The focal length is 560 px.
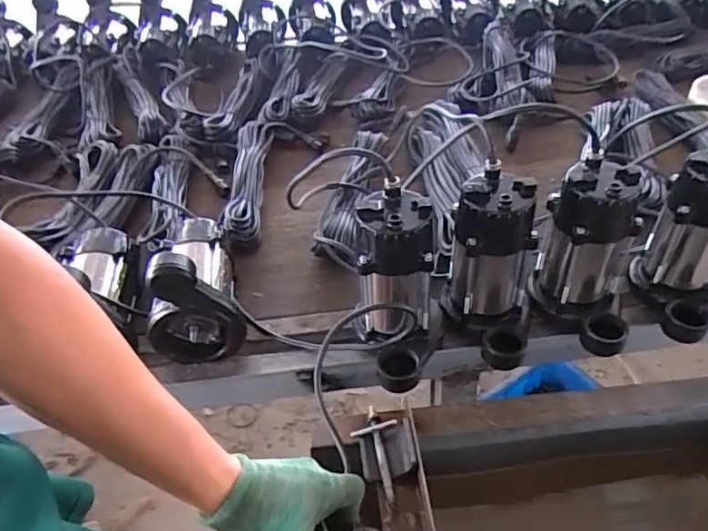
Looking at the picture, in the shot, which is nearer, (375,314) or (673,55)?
(375,314)

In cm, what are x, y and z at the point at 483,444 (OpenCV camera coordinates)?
(15.9, 22.0, 65.5)

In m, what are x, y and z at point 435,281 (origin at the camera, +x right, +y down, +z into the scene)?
(0.116, 0.025, 0.780)

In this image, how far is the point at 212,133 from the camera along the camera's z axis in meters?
1.102

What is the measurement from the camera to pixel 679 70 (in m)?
1.236

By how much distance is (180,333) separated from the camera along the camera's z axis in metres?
0.724

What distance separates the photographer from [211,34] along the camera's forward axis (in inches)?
52.52

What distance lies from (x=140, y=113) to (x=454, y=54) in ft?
2.236

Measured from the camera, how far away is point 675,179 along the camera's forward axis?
708mm

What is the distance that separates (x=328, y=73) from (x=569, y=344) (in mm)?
825

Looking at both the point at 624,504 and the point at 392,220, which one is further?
the point at 624,504

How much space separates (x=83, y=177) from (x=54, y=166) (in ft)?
0.256

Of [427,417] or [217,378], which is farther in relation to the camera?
[217,378]

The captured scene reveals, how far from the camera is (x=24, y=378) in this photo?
0.371 metres

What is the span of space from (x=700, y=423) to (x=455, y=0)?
3.733ft

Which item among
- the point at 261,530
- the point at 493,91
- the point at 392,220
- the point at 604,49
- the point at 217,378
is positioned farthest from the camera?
the point at 604,49

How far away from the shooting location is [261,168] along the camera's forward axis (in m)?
1.020

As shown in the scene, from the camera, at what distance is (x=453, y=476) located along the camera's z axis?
0.690 m

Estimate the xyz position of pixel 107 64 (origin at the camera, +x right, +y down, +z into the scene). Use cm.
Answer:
(-53.7, -43.2, 129.1)

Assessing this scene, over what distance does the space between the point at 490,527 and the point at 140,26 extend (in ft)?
4.314

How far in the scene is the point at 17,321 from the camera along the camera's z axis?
0.361m

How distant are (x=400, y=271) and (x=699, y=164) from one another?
377 millimetres

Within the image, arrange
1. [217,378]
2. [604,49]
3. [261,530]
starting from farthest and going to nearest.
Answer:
[604,49], [217,378], [261,530]
